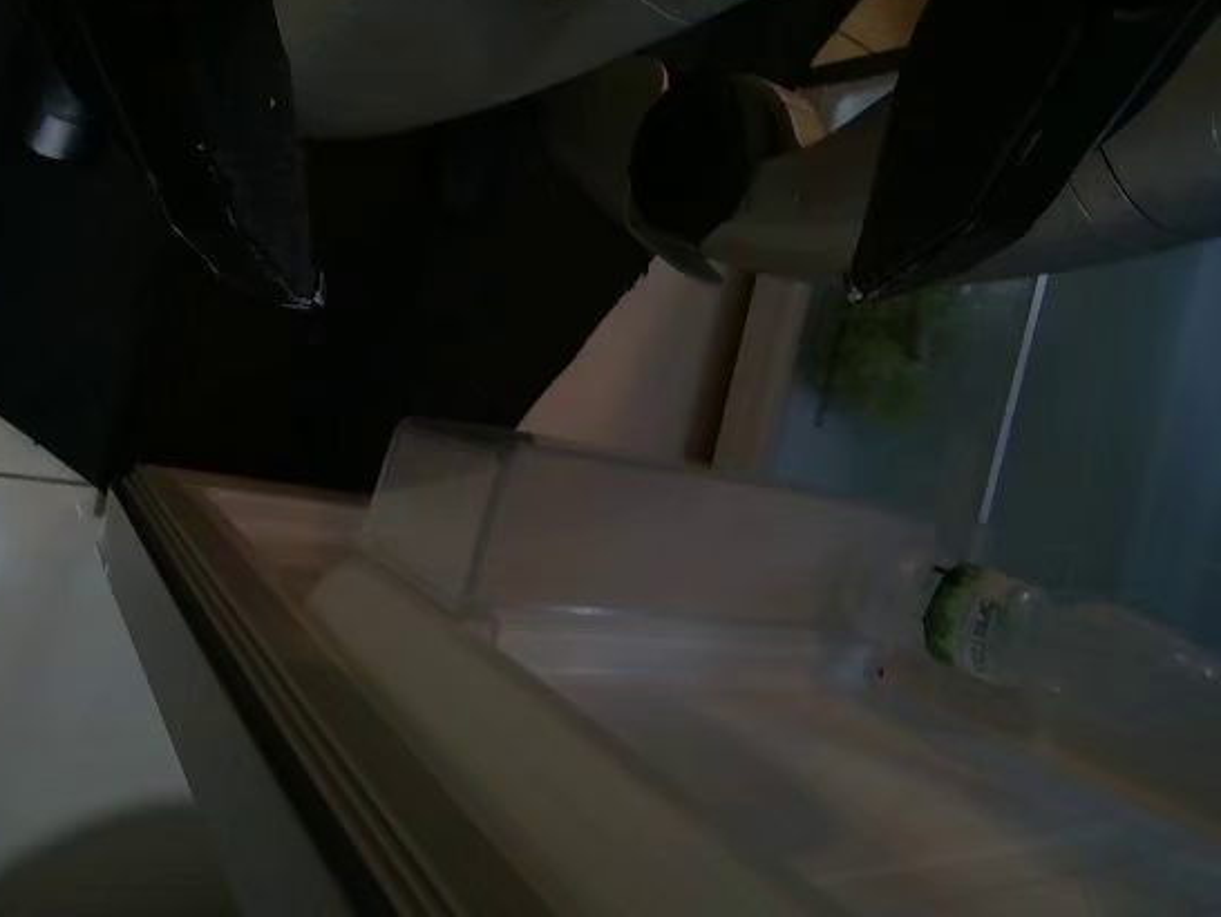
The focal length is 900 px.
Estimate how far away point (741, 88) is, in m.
0.506
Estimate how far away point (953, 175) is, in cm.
9.0
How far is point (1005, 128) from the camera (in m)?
0.081
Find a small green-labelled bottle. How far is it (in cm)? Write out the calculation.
Location: (985, 618)
Edge pixels: (967, 674), (1001, 572)
Apparent span = sqrt((1001 - 967)^2 + (674 - 572)^2) = 108 px
True span: about 5.7 cm
Distance = focal length * true span / apparent span = 900 * 5.7 / 108 = 47.5 cm
